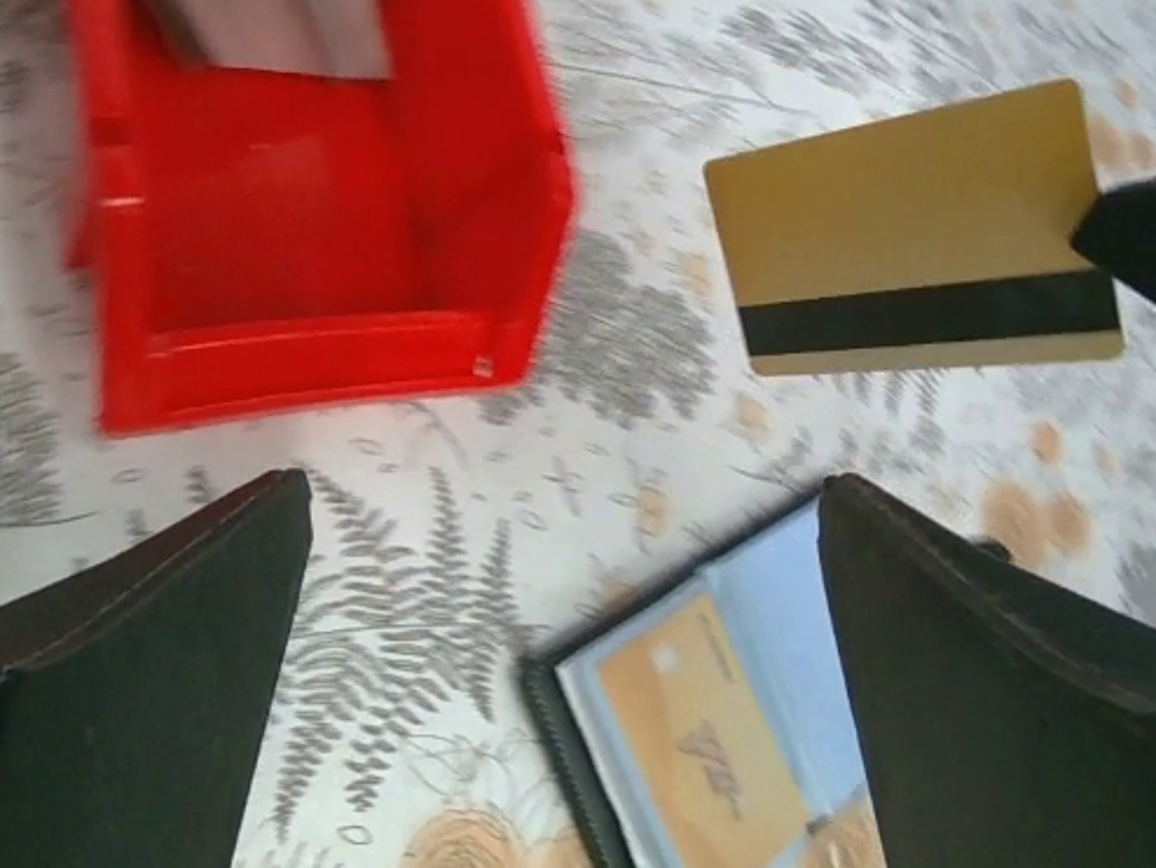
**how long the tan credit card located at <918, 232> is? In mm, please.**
70 millimetres

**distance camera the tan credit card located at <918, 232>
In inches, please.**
7.8 inches

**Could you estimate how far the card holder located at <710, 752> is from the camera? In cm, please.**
32.1 centimetres

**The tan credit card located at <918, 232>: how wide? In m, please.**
0.050 metres

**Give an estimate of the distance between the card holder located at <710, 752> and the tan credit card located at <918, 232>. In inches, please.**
7.7 inches

